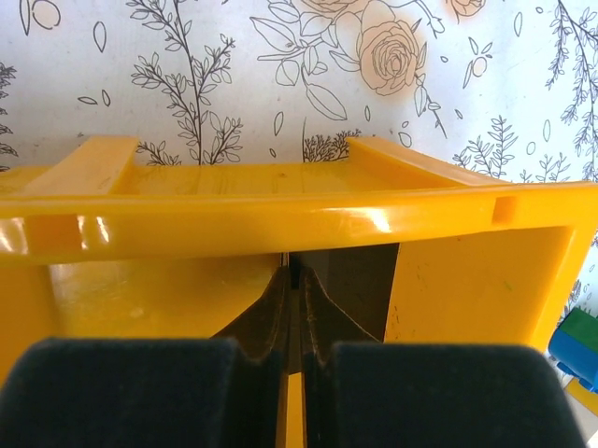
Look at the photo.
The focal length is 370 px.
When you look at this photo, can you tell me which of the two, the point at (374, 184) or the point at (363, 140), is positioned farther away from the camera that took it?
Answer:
point at (363, 140)
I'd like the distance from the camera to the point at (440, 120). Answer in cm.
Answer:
16.0
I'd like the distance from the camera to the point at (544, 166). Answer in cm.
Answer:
18.9
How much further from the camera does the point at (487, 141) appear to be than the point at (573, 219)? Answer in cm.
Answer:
7.9
